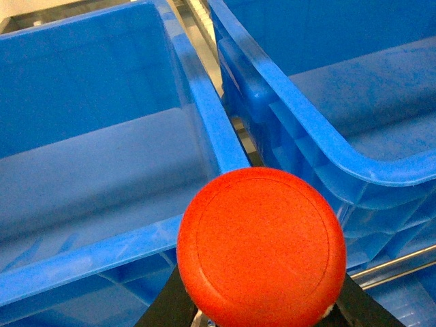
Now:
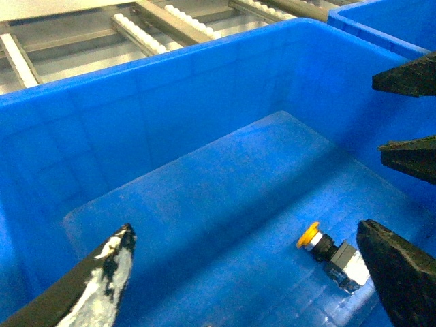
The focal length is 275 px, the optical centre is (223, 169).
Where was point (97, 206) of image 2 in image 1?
hidden
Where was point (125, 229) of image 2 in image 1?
on the gripper
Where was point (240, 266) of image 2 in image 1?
[373, 145]
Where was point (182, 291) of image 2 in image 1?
hidden
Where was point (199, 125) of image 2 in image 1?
[350, 34]
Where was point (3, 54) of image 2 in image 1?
[186, 1]
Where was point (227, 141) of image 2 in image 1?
[372, 58]
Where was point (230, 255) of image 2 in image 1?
[365, 137]
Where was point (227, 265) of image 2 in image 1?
[361, 143]
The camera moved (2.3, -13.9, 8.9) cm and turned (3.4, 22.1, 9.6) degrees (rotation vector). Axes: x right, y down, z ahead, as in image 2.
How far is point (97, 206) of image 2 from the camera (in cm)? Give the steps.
Same point in image 1: hidden, so can't triangulate
Depth ≈ 34.2 cm
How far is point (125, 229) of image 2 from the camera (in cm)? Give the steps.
Same point in image 1: it moves with the camera, so can't triangulate
Depth ≈ 9.1 cm
